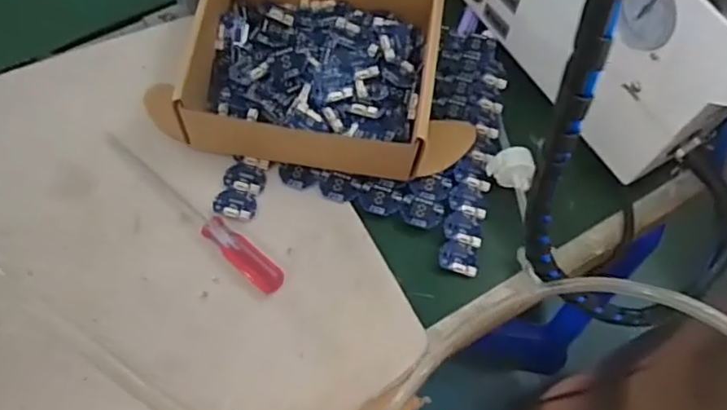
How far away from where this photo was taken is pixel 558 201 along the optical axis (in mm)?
447

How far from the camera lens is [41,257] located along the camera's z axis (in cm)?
38.9

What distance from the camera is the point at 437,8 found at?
0.438 metres

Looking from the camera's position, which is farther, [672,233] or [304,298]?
[672,233]

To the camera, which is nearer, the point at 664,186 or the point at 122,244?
the point at 122,244

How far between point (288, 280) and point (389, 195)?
0.094 m

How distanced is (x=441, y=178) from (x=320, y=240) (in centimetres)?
9.8

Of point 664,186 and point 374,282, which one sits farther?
point 664,186

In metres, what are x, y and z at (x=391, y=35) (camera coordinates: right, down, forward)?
(0.020, -0.122, 0.450)

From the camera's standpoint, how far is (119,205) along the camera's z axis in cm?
40.6

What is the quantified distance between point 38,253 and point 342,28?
0.263m

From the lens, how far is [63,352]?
368 mm

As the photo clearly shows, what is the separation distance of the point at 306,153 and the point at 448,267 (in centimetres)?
12.8

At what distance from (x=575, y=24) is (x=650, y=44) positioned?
58mm

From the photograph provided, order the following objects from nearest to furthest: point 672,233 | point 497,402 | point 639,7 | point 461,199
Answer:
point 639,7
point 461,199
point 672,233
point 497,402

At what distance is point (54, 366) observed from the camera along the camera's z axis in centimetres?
36.6

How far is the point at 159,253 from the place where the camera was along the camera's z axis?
15.96 inches

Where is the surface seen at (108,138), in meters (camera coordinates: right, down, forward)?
(-0.183, -0.047, 0.431)

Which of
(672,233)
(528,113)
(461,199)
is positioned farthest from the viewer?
(672,233)

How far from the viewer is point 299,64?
17.08 inches

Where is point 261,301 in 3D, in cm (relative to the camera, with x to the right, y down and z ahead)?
(-6.7, 6.3, 39.2)

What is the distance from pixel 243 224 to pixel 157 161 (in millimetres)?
87

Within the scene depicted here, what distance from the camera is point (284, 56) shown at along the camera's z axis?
0.434 m
